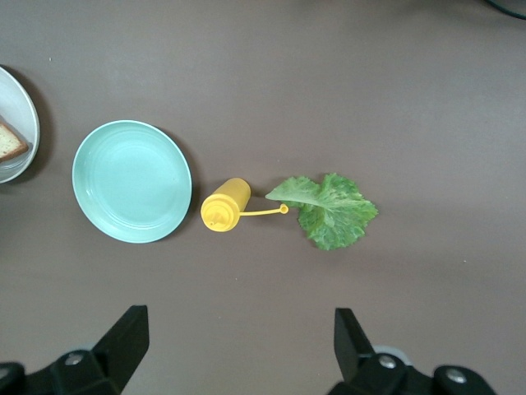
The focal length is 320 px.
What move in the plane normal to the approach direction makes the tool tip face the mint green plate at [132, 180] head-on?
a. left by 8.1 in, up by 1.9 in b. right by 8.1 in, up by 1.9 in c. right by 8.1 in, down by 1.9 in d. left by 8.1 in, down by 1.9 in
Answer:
a. left by 8.1 in, up by 1.9 in
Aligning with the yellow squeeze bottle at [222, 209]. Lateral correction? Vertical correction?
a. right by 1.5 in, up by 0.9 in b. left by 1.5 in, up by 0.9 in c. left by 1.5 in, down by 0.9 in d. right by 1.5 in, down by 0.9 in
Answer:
b. left by 1.5 in, up by 0.9 in
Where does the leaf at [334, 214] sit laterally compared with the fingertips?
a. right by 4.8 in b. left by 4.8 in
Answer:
a. right by 4.8 in
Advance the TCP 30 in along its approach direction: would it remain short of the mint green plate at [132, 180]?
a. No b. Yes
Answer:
a. No
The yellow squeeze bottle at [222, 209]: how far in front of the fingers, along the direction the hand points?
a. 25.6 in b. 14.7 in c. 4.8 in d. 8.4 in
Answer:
d. 8.4 in
